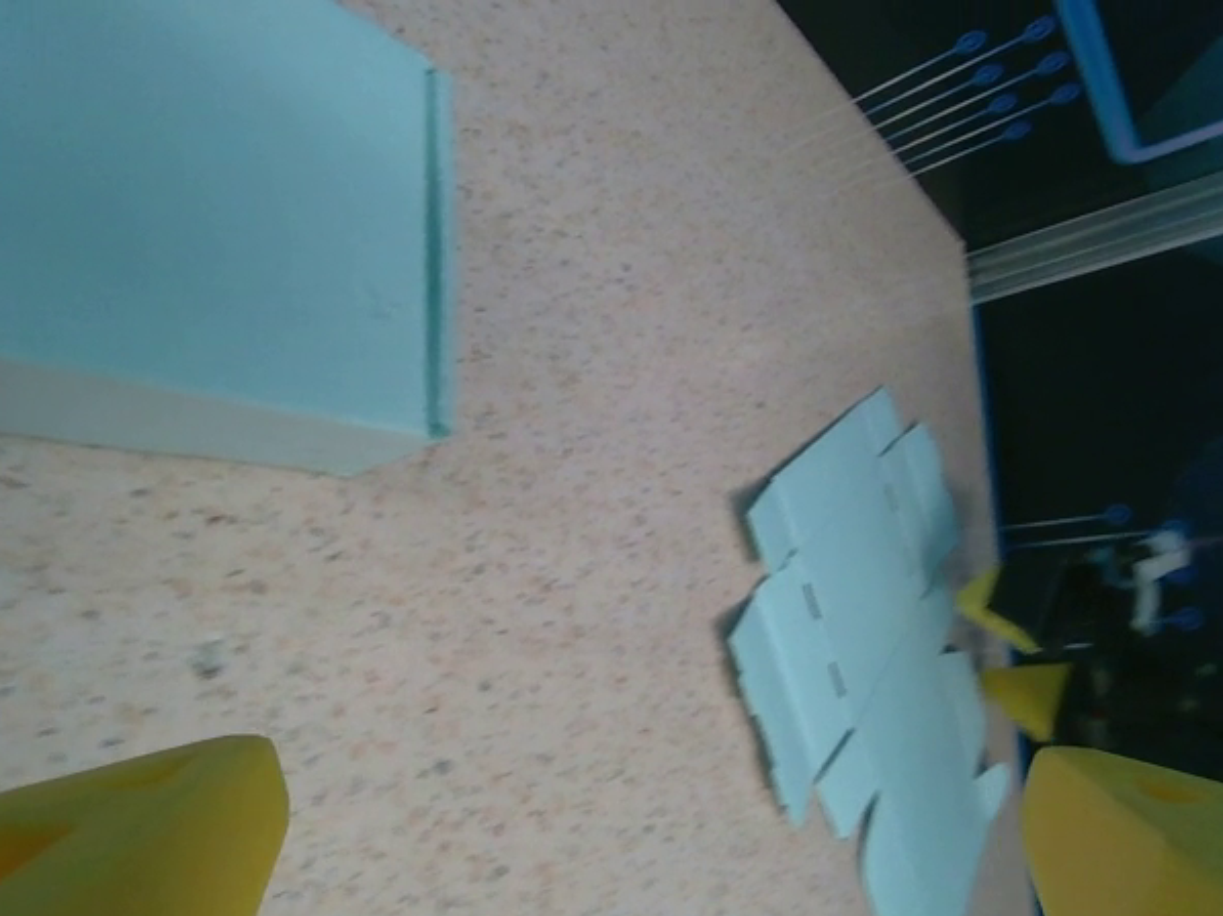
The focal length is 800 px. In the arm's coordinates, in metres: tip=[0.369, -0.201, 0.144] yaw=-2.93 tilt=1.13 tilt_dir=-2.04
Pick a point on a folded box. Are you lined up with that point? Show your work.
Folded box: pixel (209, 205)
Where the gripper would land if lowered straight down: (166, 760)
Error right in the picture ≈ -0.029 m (measured parallel to the ground, though from here the point appears right of the landing spot)
Error up in the picture ≈ 0.104 m
Picture right, in the arm's axes = (cos(yaw), sin(yaw)) = (cos(-2.93), sin(-2.93)) = (-0.978, -0.210)
Picture up, in the arm's axes = (-sin(yaw), cos(yaw)) = (0.210, -0.978)
Move = error right · picture right + error up · picture up = -0.029 · (-0.978, -0.210) + 0.104 · (0.210, -0.978) = (0.050, -0.096) m
Target = tip + move = (0.369, -0.201) + (0.050, -0.096) = (0.419, -0.297) m
Length of the move = √(0.050² + (-0.096)²) = 0.108 m
Lined up (within 0.02 m)? 0.108 ≥ 0.02, so no
